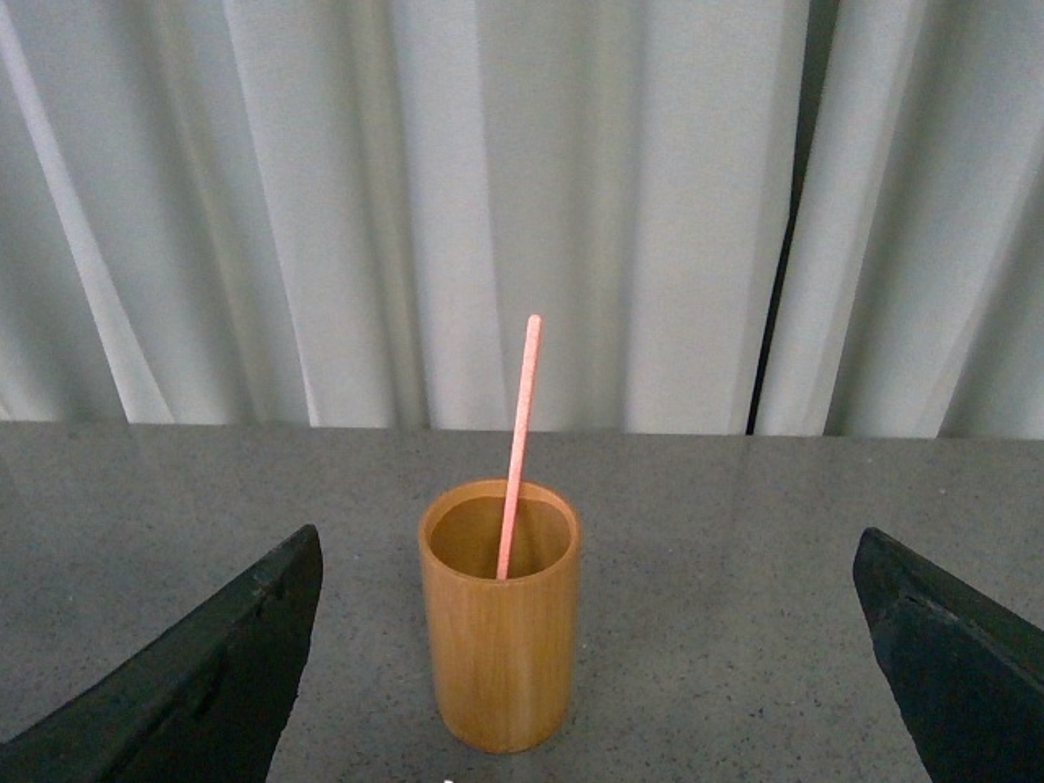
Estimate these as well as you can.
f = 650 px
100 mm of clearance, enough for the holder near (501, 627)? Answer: Yep.
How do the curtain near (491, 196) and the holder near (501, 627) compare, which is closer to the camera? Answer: holder
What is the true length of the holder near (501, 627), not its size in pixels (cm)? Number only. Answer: 14.7
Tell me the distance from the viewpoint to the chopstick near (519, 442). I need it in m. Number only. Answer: 0.350
